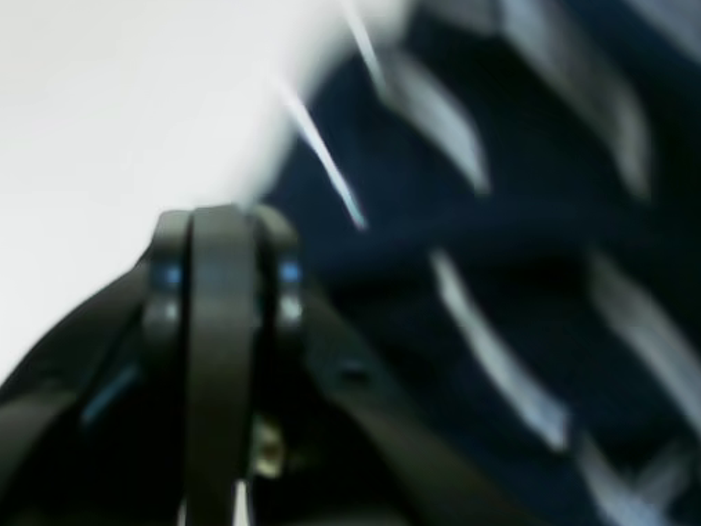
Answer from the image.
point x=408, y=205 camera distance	0.21 m
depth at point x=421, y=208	0.21 m
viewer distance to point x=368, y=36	0.22 m
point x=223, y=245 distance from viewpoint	0.10 m
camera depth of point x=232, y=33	0.22 m
